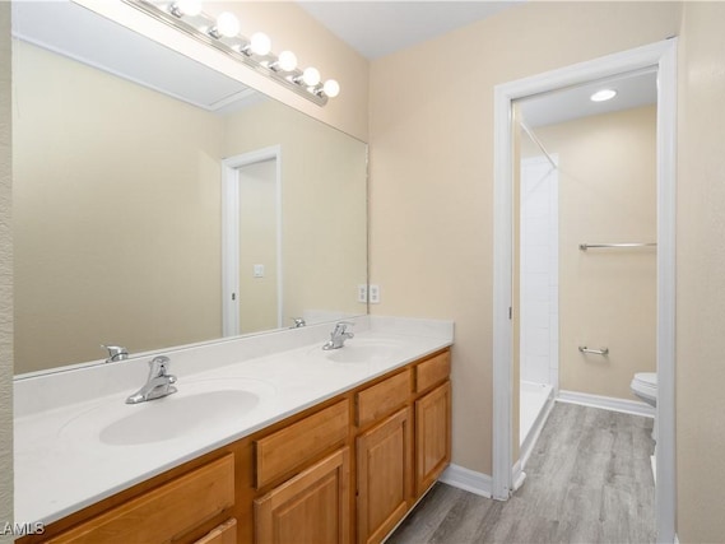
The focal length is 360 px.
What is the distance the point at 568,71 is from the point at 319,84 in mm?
1201

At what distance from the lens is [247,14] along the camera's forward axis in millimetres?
1583

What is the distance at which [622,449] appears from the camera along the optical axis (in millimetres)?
2344

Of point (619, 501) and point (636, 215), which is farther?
point (636, 215)

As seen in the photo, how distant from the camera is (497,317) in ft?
6.04

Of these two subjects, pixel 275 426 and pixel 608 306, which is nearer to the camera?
pixel 275 426

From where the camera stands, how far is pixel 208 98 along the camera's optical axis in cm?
148

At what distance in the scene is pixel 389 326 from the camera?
7.27 feet

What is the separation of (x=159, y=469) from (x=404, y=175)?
1.87m

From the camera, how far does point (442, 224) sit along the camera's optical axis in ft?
6.66

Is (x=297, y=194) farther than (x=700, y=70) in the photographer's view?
Yes

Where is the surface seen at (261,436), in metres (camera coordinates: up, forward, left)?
(-0.43, 0.95, 0.26)

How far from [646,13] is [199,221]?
79.9 inches

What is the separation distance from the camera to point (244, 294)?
5.35 ft

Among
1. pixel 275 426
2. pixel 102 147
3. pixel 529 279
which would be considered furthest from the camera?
pixel 529 279

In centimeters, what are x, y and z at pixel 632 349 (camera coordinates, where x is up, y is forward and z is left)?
(-63, 294, -219)

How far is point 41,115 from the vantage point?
104cm

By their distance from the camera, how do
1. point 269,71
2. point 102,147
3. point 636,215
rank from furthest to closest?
1. point 636,215
2. point 269,71
3. point 102,147

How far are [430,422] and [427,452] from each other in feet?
0.47

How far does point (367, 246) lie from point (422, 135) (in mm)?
734

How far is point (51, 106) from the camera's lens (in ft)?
3.48

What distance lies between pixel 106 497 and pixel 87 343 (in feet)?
2.14

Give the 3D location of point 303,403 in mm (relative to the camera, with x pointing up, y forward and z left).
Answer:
(-385, 1067, 171)
